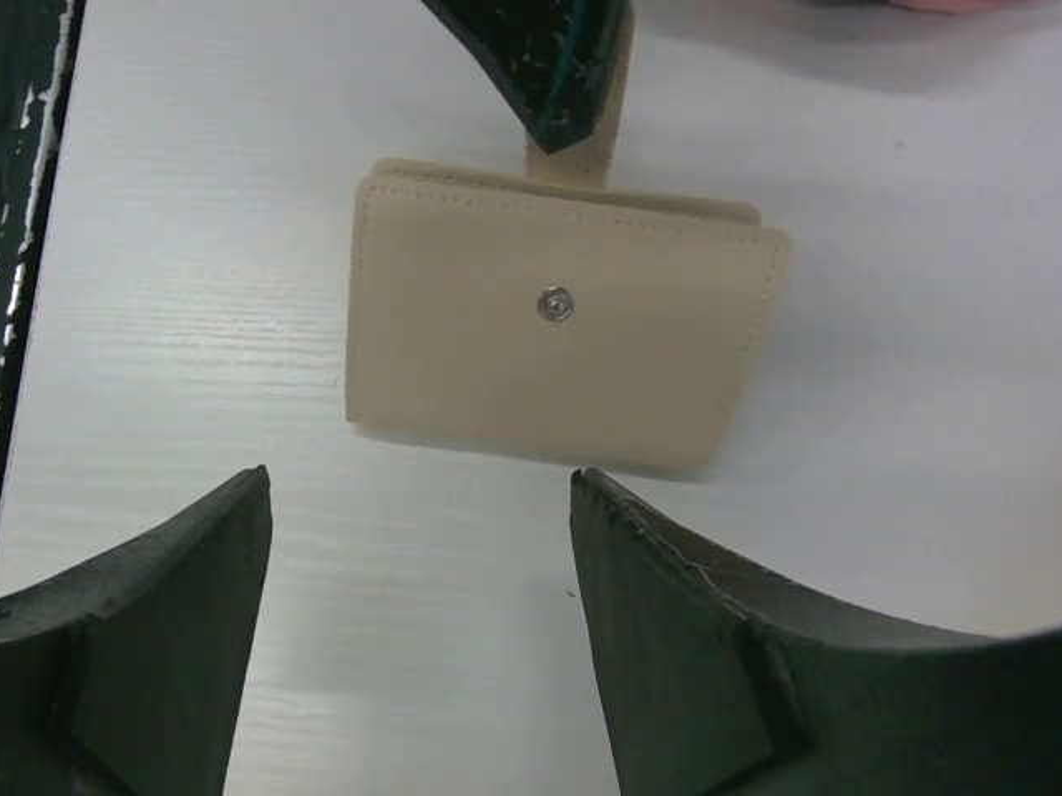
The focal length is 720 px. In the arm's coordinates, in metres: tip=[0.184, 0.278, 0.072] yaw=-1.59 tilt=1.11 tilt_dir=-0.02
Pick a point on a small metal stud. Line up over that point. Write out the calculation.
Small metal stud: at (555, 302)
Spot straight below the gripper: (419, 504)
Offset right in the picture ~ 0.035 m
Offset up in the picture ~ 0.049 m
Picture right, in the arm's axes = (cos(yaw), sin(yaw)) = (cos(-1.59), sin(-1.59)) = (-0.019, -1.000)
Picture up, in the arm's axes = (-sin(yaw), cos(yaw)) = (1.000, -0.019)
Move = offset right * picture right + offset up * picture up = 0.035 * (-0.019, -1.000) + 0.049 * (1.000, -0.019) = (0.048, -0.036) m
Target = tip + move = (0.184, 0.278) + (0.048, -0.036) = (0.232, 0.242) m
Length of the move = sqrt(0.048**2 + (-0.036)**2) = 0.060 m
Lined up before the move (within 0.02 m)? 0.060 >= 0.02, so no
